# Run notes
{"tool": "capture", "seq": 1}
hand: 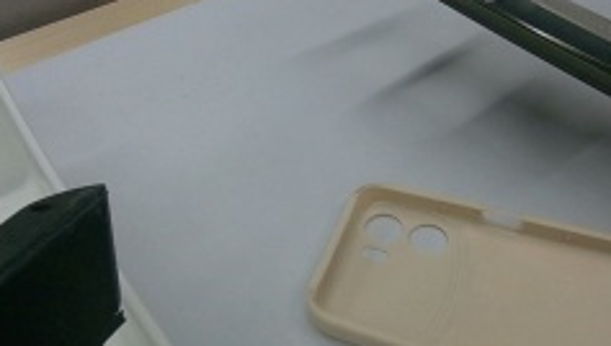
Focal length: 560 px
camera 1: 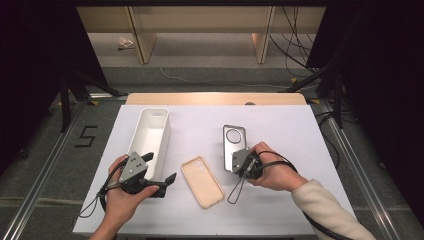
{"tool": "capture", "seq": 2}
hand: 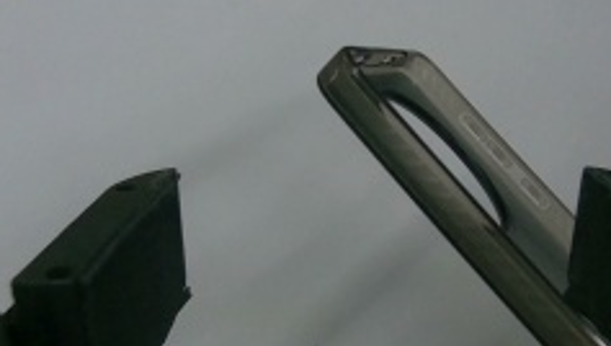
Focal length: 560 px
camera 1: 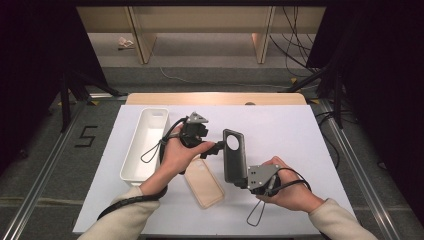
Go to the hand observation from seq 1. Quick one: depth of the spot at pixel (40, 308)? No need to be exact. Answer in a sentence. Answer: Looking through the camera, the spot at pixel (40, 308) is about 72 mm away.
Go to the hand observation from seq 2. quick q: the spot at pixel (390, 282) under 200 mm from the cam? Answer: no
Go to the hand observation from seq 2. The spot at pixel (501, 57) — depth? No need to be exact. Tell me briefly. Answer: The depth of the spot at pixel (501, 57) is 341 mm.
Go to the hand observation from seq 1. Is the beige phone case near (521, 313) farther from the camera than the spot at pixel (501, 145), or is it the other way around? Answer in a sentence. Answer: Of the beige phone case near (521, 313) and the spot at pixel (501, 145), the one sitting further away is the spot at pixel (501, 145).
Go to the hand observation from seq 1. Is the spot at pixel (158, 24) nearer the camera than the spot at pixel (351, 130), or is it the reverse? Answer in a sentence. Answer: Of the two, the spot at pixel (158, 24) and the spot at pixel (351, 130), the one nearest the camera is the spot at pixel (351, 130).
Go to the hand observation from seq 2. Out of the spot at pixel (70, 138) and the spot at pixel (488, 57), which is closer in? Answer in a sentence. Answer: Between the spot at pixel (70, 138) and the spot at pixel (488, 57), the lens is nearest to the spot at pixel (70, 138).
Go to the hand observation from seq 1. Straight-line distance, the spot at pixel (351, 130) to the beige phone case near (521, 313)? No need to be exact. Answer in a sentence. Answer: Between the spot at pixel (351, 130) and the beige phone case near (521, 313), the distance is 141 mm.
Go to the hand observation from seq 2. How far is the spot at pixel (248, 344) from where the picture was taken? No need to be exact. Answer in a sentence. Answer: The estimated depth of the spot at pixel (248, 344) from the camera is 226 mm.
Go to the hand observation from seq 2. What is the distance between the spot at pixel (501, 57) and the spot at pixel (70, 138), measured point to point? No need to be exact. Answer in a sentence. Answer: The Euclidean distance from the spot at pixel (501, 57) to the spot at pixel (70, 138) measures 249 mm.
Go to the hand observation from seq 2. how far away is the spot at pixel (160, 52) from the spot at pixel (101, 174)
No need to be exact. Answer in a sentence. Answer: The distance of the spot at pixel (101, 174) from the spot at pixel (160, 52) is about 83 mm.
